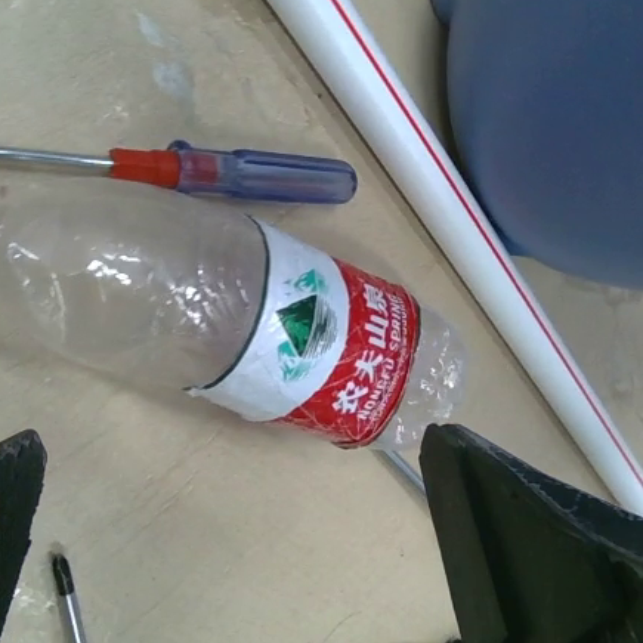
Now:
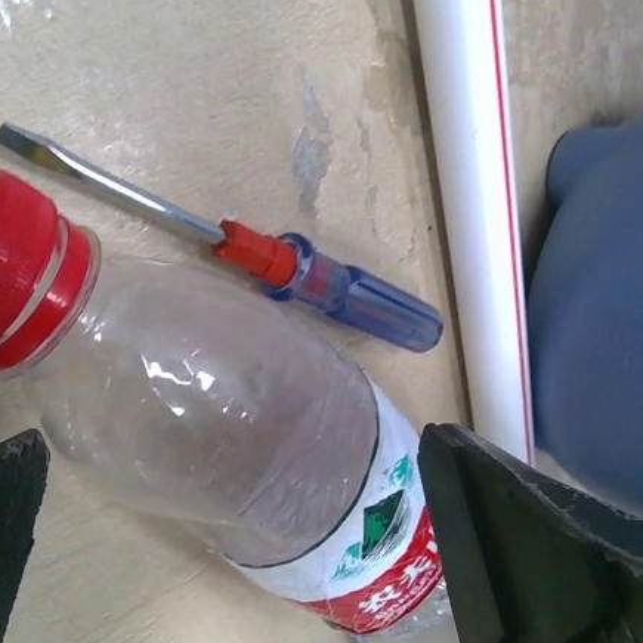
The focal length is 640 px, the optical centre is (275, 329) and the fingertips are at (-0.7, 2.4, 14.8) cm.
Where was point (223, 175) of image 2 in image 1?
[102, 117]
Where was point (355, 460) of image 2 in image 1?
[250, 274]
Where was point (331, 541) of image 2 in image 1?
[258, 344]
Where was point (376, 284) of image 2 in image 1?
[263, 157]
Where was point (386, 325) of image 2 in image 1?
[303, 189]
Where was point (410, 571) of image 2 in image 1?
[362, 365]
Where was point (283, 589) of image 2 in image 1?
[256, 406]
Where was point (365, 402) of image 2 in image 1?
[248, 234]
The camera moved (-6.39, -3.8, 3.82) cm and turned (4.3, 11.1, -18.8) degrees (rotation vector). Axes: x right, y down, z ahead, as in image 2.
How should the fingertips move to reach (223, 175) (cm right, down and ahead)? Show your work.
Same point in image 1: (102, 117)
Lens distortion: small
With the camera's turn undone = (102, 117) rotated by (-4.3, -11.1, 18.8) degrees = (44, 91)
Parallax in x = 44 - 223 = -179 px
Pixels from centre = 44 - 275 = -231 px
Depth = (focal length * move right - pixels from centre * move ahead) / parallax = (640 * (-6.39) - (-231) * 3.82) / (-179) = (-4089.6 - (-882.42)) / (-179) = -3207.18 / (-179) = 17.9 cm
Right of the camera = (x - centre x) * depth / focal length = (223 - 275) * 17.9 / 640 = -1.5 cm
Down from the camera = (y - centre y) * depth / focal length = (175 - 329) * 17.9 / 640 = -4.3 cm
Offset = (right, down, depth) - fingertips = (-1.5, -4.3, 17.9) - (-0.7, 2.4, 14.8) = (-0.8, -6.7, 3.1) cm
Between the fingers? no
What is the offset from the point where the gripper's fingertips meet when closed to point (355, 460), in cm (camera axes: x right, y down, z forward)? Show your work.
Same point in image 1: (250, 274)
Lens distortion: small
With the camera's turn undone = (250, 274) rotated by (-4.3, -11.1, 18.8) degrees = (138, 295)
Parallax in x = 138 - 355 = -217 px
Pixels from centre = 138 - 275 = -137 px
Depth = (focal length * move right - pixels from centre * move ahead) / parallax = (640 * (-6.39) - (-137) * 3.82) / (-217) = (-4089.6 - (-523.34)) / (-217) = -3566.26 / (-217) = 16.4 cm
Right of the camera = (x - centre x) * depth / focal length = (355 - 275) * 16.4 / 640 = 2.0 cm
Down from the camera = (y - centre y) * depth / focal length = (460 - 329) * 16.4 / 640 = 3.4 cm
Offset = (right, down, depth) - fingertips = (2.0, 3.4, 16.4) - (-0.7, 2.4, 14.8) = (2.7, 1.0, 1.6) cm
Between the fingers? no
